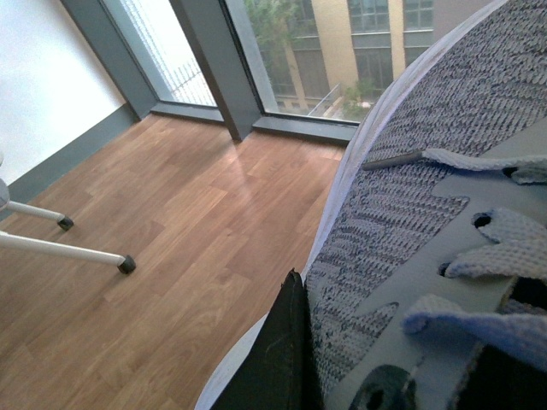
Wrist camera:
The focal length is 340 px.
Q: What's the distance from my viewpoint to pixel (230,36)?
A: The depth of pixel (230,36) is 1.24 m.
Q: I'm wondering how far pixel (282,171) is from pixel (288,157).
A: Straight-line distance, pixel (288,157) to pixel (282,171): 0.08 m.
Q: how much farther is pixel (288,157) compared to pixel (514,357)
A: Subtracting the depth of pixel (514,357) from that of pixel (288,157) gives 1.23 m.
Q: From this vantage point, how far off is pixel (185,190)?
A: Pixel (185,190) appears at a camera distance of 1.33 m.
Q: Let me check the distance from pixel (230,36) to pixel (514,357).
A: The segment joining pixel (230,36) and pixel (514,357) has a length of 1.38 m.
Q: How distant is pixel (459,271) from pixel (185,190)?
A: The segment joining pixel (185,190) and pixel (459,271) has a length of 1.32 m.
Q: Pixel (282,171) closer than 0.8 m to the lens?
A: No.
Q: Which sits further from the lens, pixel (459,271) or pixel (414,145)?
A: For pixel (414,145) versus pixel (459,271), the deeper object is pixel (414,145).
